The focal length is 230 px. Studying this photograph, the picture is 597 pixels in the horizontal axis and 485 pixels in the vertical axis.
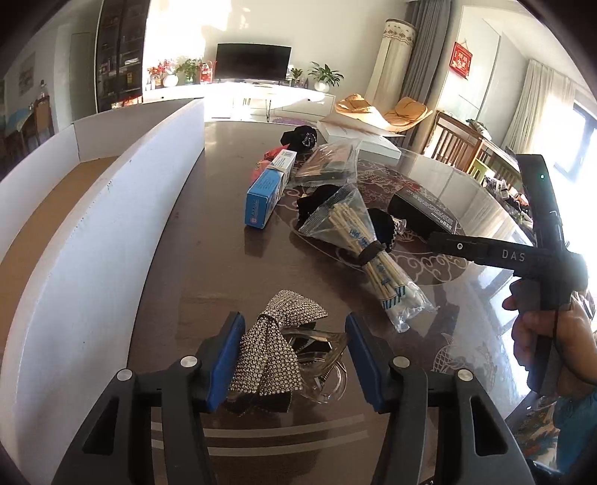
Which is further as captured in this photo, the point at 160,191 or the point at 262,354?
the point at 160,191

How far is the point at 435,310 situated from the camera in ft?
0.710

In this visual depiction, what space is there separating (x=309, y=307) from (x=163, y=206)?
0.196m

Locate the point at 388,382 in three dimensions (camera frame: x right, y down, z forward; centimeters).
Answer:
(3.3, 4.3, 6.7)

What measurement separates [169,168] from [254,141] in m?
0.267

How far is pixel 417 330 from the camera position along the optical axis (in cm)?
19.6

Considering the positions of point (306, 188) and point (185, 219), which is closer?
point (185, 219)

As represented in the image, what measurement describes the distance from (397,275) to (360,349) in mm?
112

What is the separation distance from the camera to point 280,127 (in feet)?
1.772

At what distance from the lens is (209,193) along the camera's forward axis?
288mm

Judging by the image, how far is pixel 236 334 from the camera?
10.1 centimetres

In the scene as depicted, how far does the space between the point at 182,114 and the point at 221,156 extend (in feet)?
0.470

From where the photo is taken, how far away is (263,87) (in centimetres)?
215.8

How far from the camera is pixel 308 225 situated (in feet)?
0.803

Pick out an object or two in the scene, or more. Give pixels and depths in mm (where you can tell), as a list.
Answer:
- rhinestone bow hair clip (274,343): 108 mm
- long white box (93,238)

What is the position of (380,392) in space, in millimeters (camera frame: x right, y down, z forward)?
(30, 45, 64)

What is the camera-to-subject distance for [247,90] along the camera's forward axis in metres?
2.155

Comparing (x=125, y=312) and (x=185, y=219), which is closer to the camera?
(x=125, y=312)
